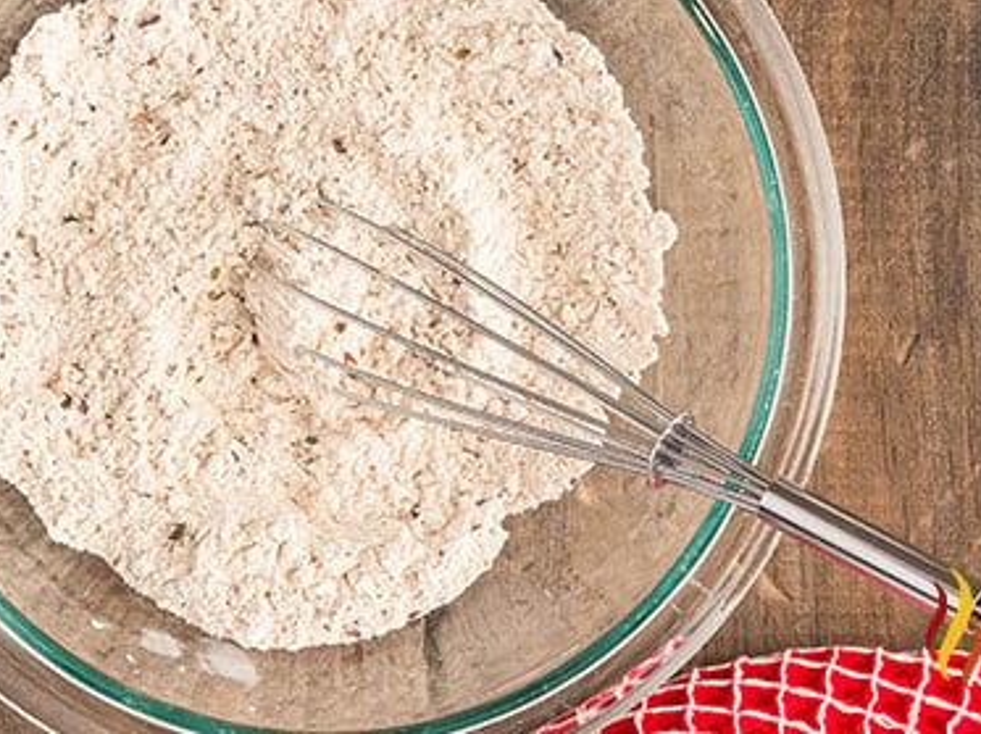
Prompt: Is point x=803, y=403 out past 40 cm from the camera? Write 1 for yes and 0 for no.
Response: 1

Prompt: Tell me how far it is between the metal whisk at x=600, y=414 and point x=372, y=466.
Response: 5.4 cm

Prompt: How much distance separates the camera from the whisk handle?
Response: 49.7 cm

Prompt: Based on this photo, what's the distance between the whisk handle at x=858, y=545 and point x=114, y=14?
Response: 20.3 cm

Prompt: How far away does the metal whisk sit from the point where this was shot?
Response: 56.5 cm

Prompt: What's the range from the camera to point x=114, y=14?
Response: 57.5 cm

